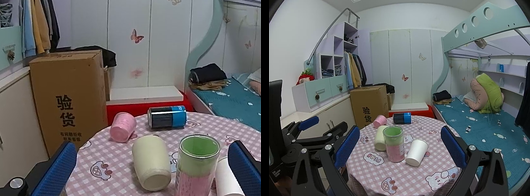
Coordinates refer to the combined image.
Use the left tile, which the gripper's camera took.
### Quick check: width of the dark-and-blue can at (167, 117)? (Unit: m) Leave out the unit.
0.071

### How broad is the pink cup at (122, 127)? (Unit: m) Leave out the unit.
0.066

### Measure the dark-and-blue can at (167, 117) for me, longest side. (Unit: m) Leave out the unit.
0.118

